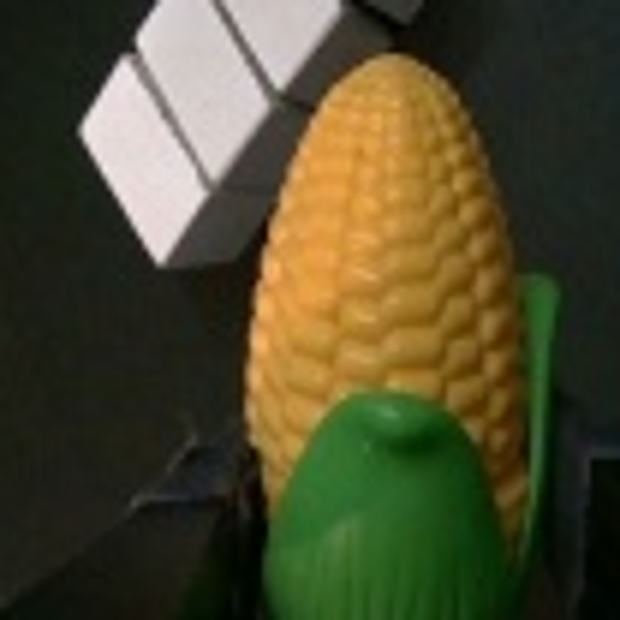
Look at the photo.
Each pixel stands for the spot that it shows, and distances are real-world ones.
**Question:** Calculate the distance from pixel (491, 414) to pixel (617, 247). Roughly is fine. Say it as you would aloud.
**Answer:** eleven centimetres

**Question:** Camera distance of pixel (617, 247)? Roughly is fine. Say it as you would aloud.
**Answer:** twenty-one centimetres

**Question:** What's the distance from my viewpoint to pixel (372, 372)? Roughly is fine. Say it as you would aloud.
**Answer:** eleven centimetres

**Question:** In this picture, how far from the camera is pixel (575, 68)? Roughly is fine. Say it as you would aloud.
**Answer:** twenty-two centimetres

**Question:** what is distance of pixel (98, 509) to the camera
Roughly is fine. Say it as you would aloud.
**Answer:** twenty-eight centimetres

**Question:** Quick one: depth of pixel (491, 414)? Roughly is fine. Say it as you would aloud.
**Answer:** twelve centimetres

